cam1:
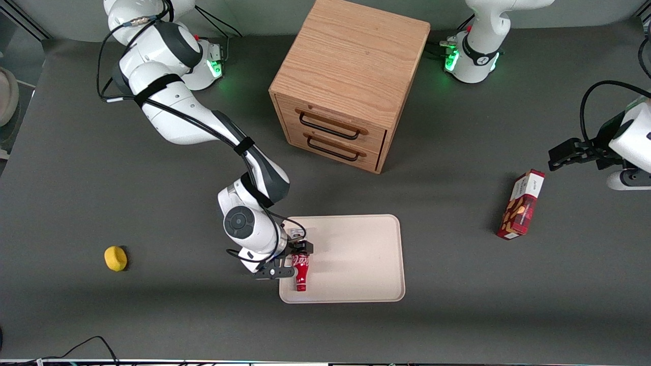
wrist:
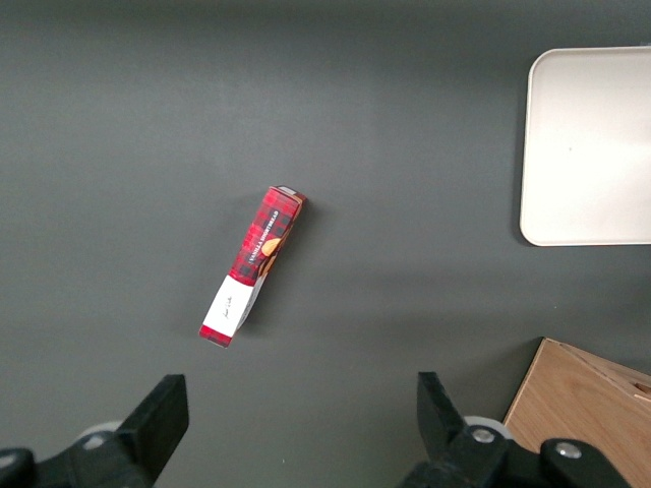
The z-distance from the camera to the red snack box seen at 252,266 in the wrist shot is 478 millimetres.
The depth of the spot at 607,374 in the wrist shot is 459 millimetres.
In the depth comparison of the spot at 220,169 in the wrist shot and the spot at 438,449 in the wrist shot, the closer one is the spot at 438,449 in the wrist shot.
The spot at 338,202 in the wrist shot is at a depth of 556 millimetres.
